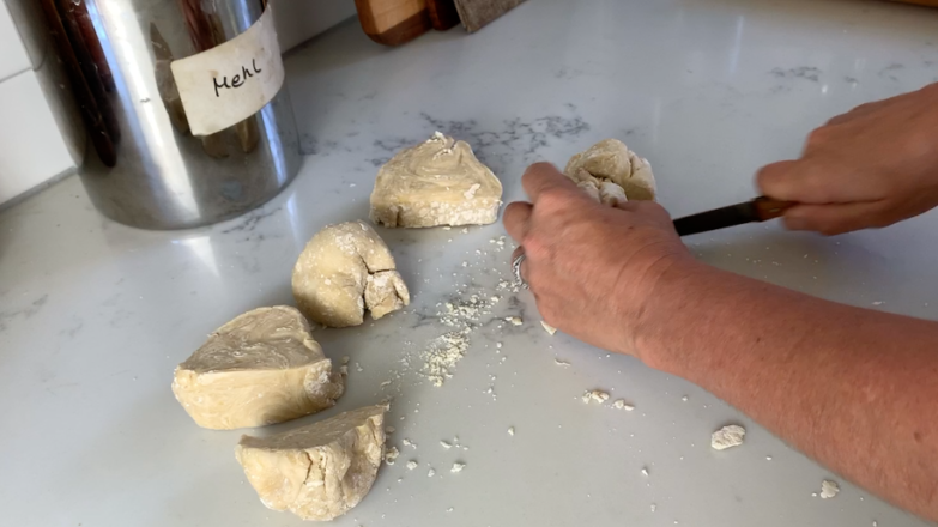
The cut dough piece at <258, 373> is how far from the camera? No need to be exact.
606 mm

